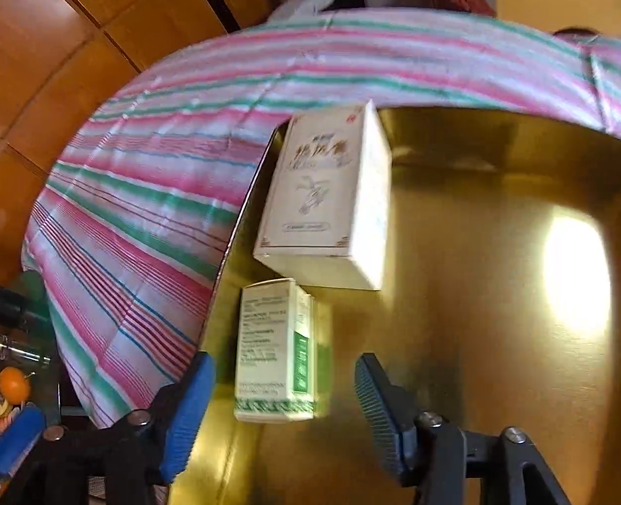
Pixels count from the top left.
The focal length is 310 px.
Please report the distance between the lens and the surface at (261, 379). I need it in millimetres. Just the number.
137
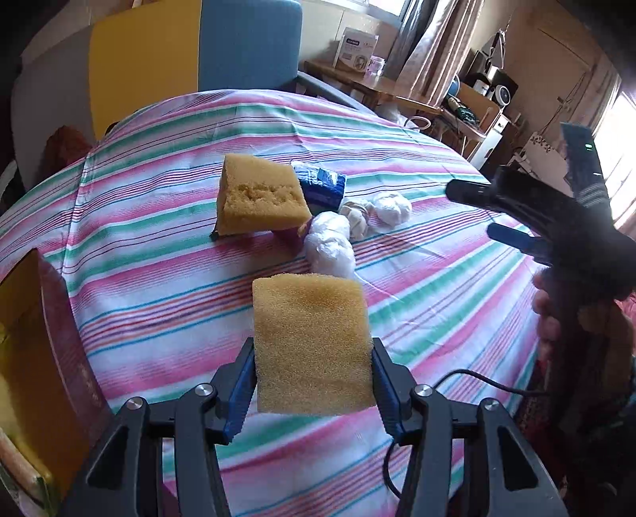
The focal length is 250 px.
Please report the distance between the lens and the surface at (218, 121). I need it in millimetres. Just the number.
298
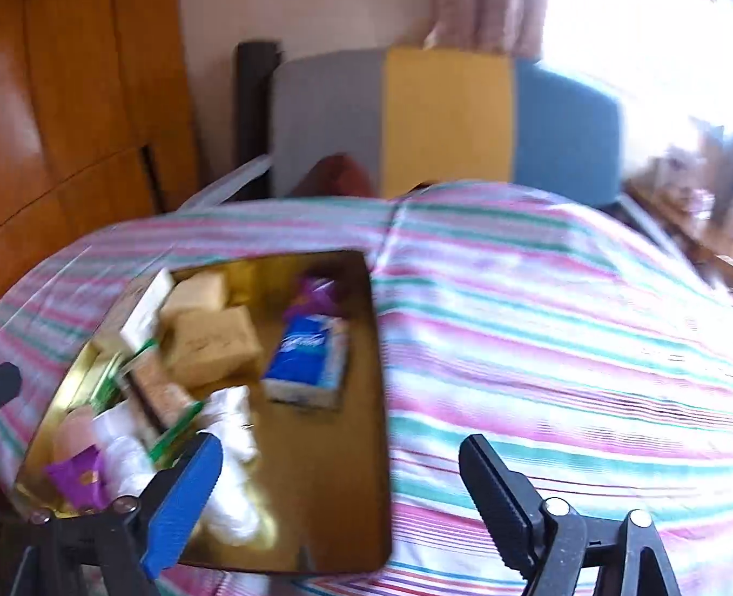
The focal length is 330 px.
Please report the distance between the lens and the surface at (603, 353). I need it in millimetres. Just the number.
293
